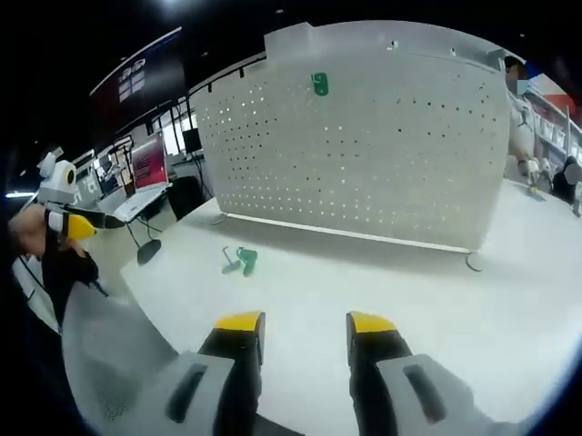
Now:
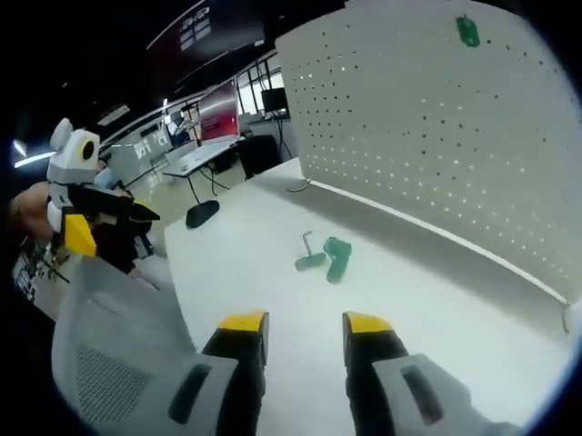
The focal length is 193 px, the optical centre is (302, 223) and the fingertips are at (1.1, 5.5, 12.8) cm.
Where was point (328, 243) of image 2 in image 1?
[240, 252]
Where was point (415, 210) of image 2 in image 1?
[308, 220]
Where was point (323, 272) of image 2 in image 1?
[240, 272]
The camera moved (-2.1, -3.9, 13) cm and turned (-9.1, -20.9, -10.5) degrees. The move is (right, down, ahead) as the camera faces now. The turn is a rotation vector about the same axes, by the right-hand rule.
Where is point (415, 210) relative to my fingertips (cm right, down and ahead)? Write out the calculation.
Match in image 1: (308, 220)
Lens distortion: too large to triangulate
Estimated depth ≈ 28.6 cm
Right of the camera ≈ 18.9 cm
Down from the camera ≈ -2.3 cm
Offset = (right, down, depth) - fingertips = (18.9, -2.3, 28.6) - (1.1, 5.5, 12.8) = (17.8, -7.8, 15.8) cm
Between the fingers? no
